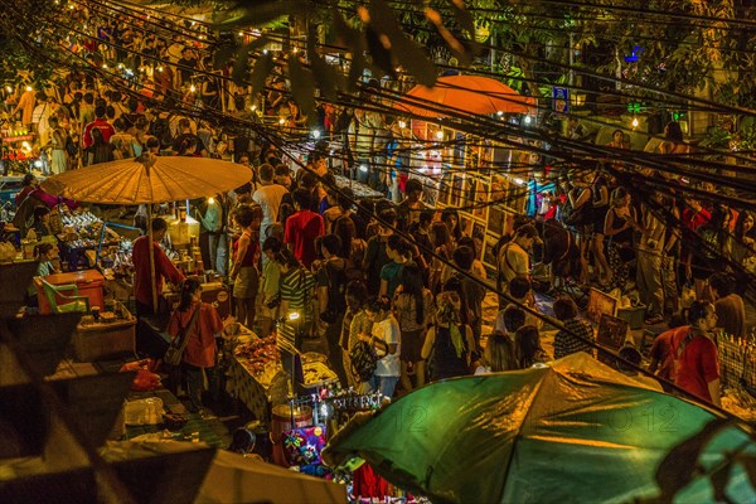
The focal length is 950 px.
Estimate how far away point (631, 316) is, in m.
11.070
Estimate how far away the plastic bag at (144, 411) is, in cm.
806.2
